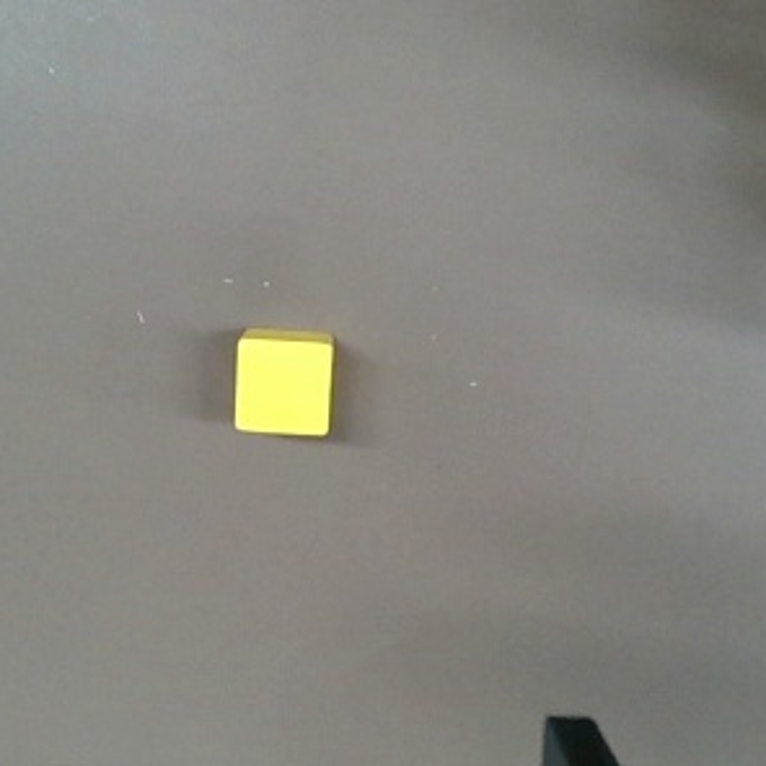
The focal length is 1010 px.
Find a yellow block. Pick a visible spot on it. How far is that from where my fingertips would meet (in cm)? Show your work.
Where the fingertips would meet: pixel (258, 741), depth ≈ 16.4 cm
Yellow block: pixel (285, 366), depth ≈ 52.9 cm
Ahead = object depth - fingertip depth = 52.9 - 16.4 = 36.5 cm
Right of the fingertips ≈ -1.0 cm
Down from the fingertips ≈ -6.5 cm
Total distance = √(ahead² + right² + down²) = √(36.5² + (-1.0)² + (-6.5)²) = 37.1 cm
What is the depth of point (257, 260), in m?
0.567
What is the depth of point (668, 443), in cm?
58.2
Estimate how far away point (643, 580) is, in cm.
59.6
